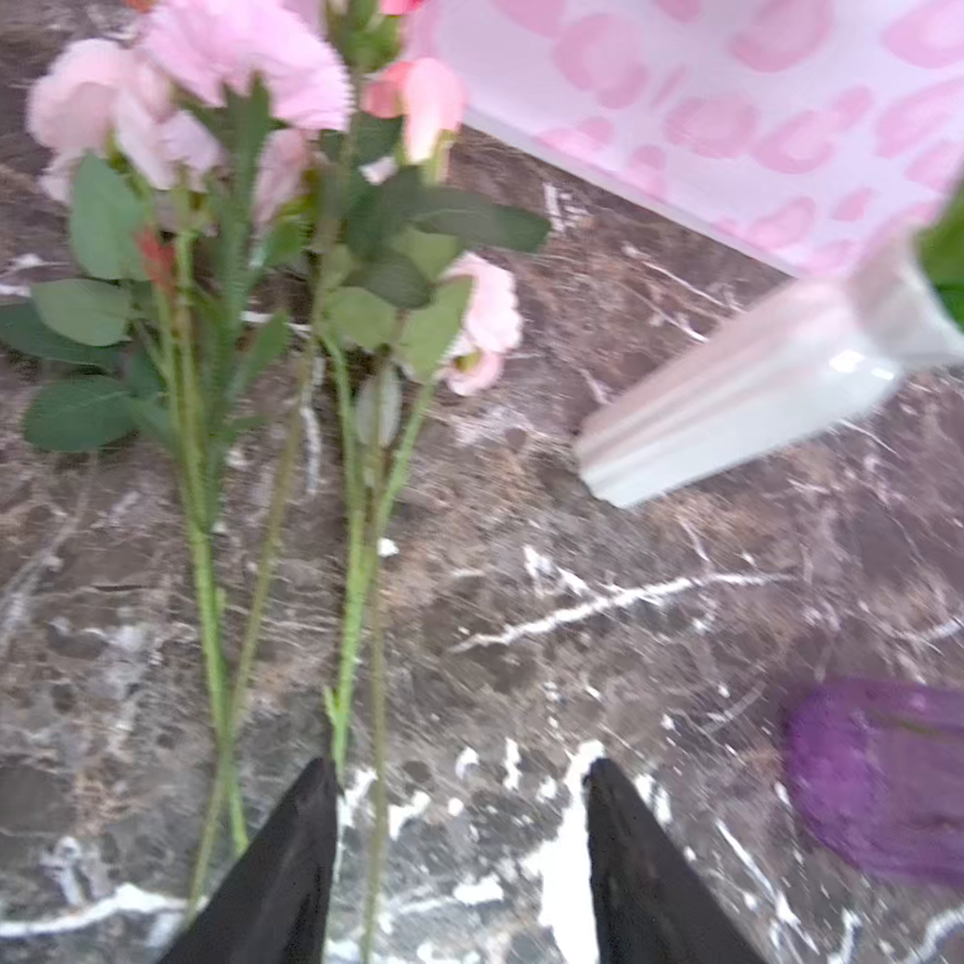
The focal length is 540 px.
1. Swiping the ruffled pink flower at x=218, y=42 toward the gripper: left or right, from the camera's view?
right
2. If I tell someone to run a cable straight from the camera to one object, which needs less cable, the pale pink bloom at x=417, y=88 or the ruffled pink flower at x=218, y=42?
the ruffled pink flower
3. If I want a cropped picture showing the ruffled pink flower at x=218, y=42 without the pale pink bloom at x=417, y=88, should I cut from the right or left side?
right
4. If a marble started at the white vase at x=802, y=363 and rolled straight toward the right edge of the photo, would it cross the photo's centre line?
no
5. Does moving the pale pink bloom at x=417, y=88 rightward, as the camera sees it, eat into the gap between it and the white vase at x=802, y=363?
yes
